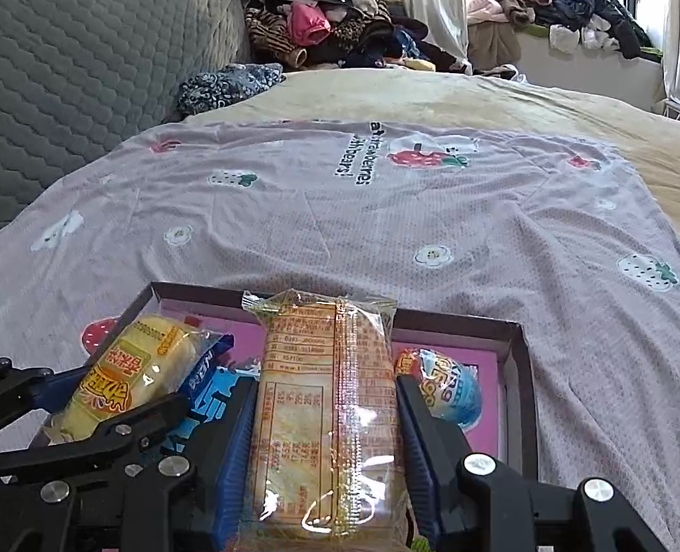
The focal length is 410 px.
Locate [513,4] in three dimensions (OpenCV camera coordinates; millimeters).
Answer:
(1052, -1623, 1890)

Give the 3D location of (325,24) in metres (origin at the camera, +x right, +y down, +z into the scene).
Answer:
(-0.052, -0.981, 1.381)

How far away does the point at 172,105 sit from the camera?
1009 millimetres

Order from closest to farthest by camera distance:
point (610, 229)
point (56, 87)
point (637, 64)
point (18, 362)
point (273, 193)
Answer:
point (18, 362) < point (610, 229) < point (273, 193) < point (56, 87) < point (637, 64)

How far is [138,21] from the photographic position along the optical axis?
2.765 ft

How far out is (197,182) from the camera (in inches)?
21.16

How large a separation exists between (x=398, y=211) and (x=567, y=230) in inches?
7.58

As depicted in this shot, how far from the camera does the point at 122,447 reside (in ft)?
0.417

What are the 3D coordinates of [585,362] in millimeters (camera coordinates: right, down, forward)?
(188, 65, 267)

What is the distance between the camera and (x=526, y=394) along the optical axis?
23.0 cm

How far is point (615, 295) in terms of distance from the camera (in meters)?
0.315

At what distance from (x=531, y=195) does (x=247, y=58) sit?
1.339 meters

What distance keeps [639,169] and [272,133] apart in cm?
68.0

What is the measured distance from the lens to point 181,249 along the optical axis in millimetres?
408

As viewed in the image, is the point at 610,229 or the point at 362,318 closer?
the point at 362,318

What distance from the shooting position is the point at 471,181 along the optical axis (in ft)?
1.650

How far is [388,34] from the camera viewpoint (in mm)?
1503

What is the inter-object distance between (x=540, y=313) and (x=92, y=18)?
1063mm

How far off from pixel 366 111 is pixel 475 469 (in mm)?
876

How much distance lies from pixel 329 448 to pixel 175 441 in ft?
0.393

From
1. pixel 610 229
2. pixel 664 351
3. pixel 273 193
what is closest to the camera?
pixel 664 351

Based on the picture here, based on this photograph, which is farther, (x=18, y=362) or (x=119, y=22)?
(x=119, y=22)

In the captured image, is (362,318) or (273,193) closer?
(362,318)
